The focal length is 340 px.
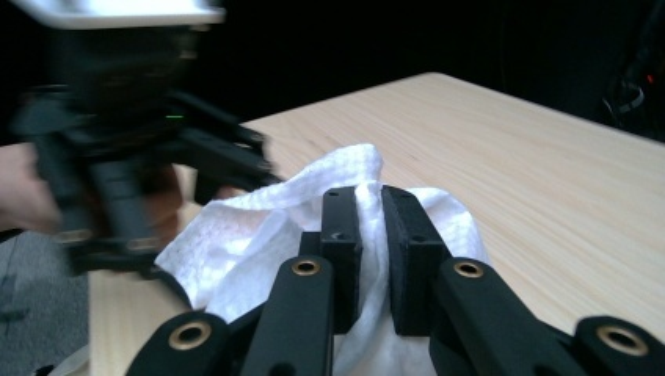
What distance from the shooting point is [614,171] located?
0.365 meters

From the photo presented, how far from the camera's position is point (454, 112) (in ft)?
1.680

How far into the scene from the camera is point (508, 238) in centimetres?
29.2

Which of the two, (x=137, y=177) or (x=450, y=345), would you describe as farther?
(x=137, y=177)

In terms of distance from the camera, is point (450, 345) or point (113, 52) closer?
point (450, 345)

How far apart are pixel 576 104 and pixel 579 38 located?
0.863 ft

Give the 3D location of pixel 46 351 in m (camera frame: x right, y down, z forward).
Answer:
(-0.806, 0.463, 0.957)

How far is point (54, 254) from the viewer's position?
4.186ft

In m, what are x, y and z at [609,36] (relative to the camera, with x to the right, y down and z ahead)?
(1.021, -0.558, 1.248)

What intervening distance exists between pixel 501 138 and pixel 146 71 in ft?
1.362

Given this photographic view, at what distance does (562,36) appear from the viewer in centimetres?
130.9

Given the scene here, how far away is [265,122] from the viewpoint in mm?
517

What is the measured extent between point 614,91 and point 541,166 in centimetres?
140.3

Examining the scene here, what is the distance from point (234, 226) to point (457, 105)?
0.485 meters

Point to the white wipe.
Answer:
(259, 235)

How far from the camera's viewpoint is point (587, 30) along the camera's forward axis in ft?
4.146

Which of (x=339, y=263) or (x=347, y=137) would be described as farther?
(x=347, y=137)

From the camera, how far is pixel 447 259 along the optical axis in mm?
71
